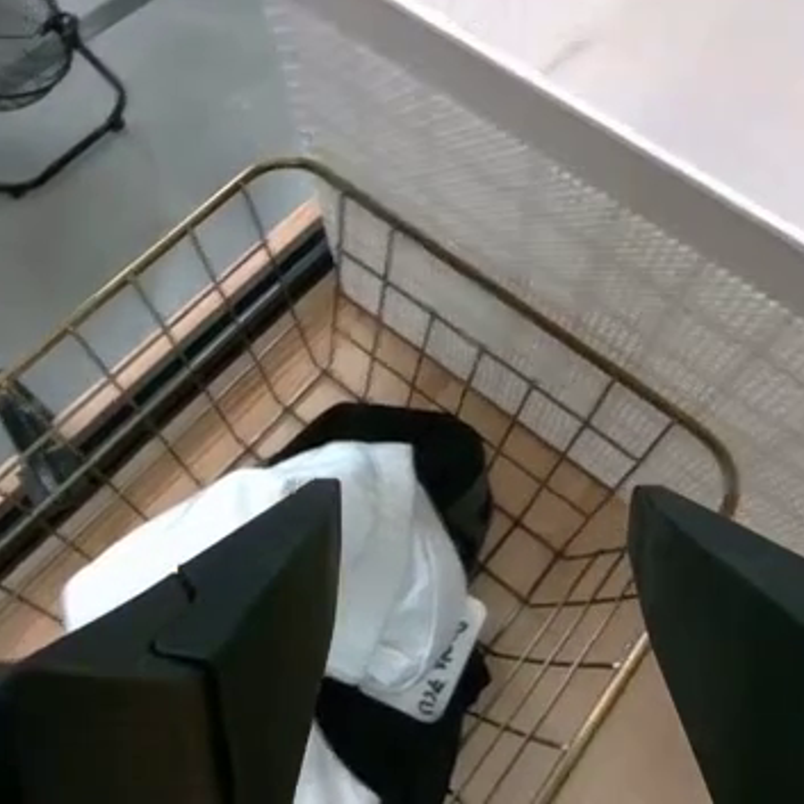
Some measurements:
I need to move sideways to line up with the white cloth at pixel (383, 563), and the move is one inch to the left.
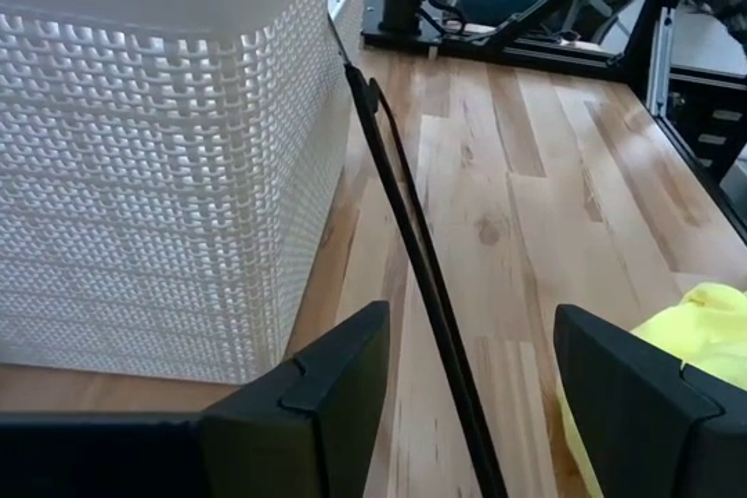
I need to move sideways to line up with the yellow garment at pixel (740, 352), and the move is six inches to the right.
